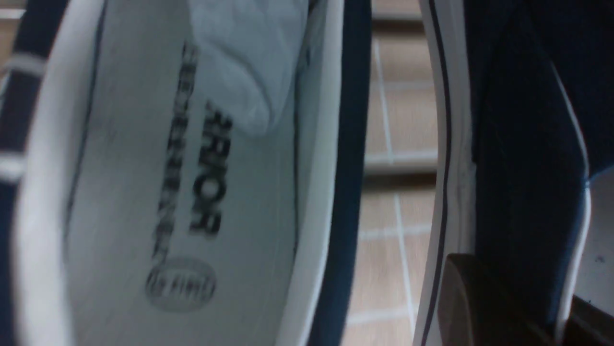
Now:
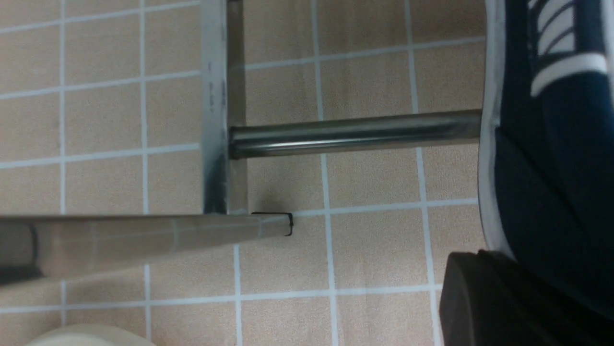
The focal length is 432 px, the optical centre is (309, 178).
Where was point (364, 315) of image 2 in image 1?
out of view
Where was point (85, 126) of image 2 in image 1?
out of view
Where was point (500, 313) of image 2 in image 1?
on the gripper
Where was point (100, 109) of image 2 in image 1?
out of view
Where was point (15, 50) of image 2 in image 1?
out of view
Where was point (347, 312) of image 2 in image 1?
out of view
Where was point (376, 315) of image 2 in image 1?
out of view
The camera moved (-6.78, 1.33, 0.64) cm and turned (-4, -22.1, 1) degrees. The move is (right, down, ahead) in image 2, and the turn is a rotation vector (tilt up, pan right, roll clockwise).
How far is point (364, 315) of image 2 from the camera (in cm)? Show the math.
Match in image 1: out of view, so can't triangulate
Depth by eye ≈ 21.0 cm
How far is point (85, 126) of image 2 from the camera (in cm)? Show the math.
Match in image 1: out of view, so can't triangulate
Depth by eye ≈ 24.5 cm
